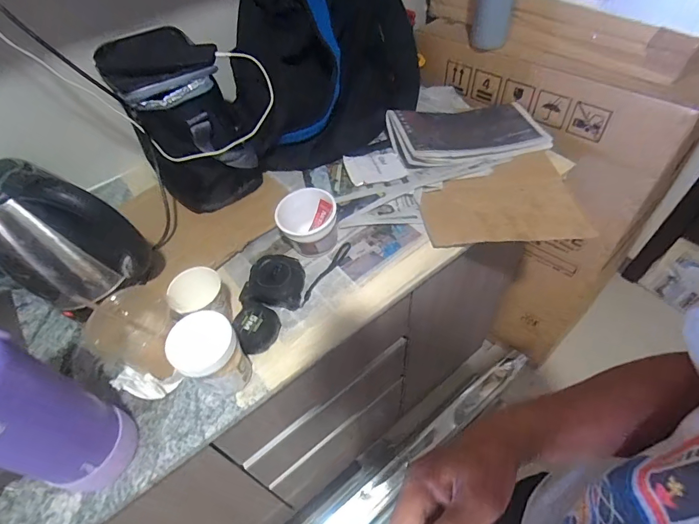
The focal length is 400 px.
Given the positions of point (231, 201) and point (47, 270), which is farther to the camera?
point (231, 201)

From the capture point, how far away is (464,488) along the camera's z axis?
297 millimetres

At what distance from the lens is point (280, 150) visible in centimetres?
75.6

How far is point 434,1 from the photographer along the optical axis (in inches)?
40.67

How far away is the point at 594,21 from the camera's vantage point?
76.1cm

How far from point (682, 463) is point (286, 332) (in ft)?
1.485

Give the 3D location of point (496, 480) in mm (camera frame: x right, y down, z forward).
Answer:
(113, 167, 306)

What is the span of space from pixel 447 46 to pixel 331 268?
0.640 m

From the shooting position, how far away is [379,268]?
0.628 meters

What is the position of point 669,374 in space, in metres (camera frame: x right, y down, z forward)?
(0.284, 0.100, 0.355)

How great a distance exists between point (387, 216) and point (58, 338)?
1.810 ft

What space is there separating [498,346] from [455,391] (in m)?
0.253

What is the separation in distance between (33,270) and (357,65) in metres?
0.652

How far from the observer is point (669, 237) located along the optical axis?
144.9cm

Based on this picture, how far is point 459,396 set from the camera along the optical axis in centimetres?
138.5

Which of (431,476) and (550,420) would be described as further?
(550,420)

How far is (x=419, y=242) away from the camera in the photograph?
65.8 cm

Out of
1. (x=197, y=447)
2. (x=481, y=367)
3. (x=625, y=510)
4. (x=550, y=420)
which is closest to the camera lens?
(x=625, y=510)

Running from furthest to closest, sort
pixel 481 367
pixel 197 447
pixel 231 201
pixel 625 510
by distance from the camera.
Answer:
pixel 481 367
pixel 231 201
pixel 197 447
pixel 625 510

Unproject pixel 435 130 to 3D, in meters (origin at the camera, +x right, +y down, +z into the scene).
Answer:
(0.169, -0.261, 0.790)

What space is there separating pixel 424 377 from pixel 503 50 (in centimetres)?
101.1

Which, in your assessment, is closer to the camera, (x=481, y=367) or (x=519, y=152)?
(x=519, y=152)

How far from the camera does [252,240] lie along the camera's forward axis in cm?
68.5
